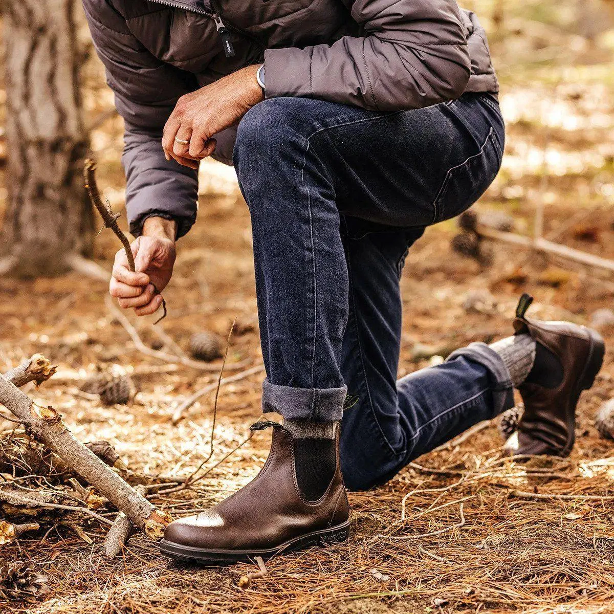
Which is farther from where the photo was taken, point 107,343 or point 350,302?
point 107,343

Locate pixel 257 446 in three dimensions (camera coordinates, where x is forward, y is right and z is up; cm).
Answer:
(454, -16, -46)

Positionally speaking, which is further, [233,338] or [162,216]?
[233,338]

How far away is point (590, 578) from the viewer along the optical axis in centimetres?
280

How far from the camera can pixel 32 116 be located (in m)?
8.36

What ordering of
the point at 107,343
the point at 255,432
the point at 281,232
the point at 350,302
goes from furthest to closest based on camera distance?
1. the point at 107,343
2. the point at 255,432
3. the point at 350,302
4. the point at 281,232

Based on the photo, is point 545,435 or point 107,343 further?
point 107,343

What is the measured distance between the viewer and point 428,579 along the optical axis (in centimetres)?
282

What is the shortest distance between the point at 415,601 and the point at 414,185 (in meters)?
1.06

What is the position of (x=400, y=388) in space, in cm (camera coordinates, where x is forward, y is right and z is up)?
(412, 28, -24)

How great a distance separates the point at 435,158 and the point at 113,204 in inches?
283

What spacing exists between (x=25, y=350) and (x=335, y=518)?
11.8 feet

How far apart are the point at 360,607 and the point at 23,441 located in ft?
4.17

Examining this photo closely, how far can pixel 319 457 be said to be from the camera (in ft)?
10.0

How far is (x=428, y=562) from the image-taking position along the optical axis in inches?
117

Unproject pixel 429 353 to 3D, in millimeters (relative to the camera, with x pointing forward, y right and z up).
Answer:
(6078, 540, -206)

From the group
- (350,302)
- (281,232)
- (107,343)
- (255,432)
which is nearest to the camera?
(281,232)

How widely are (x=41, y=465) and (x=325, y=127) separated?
1174 millimetres

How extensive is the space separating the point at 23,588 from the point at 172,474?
1122 millimetres

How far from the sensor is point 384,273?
3.81 meters

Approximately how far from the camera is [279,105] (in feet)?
9.56

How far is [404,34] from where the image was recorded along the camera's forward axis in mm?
2916

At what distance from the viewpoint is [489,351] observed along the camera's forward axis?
4246 mm
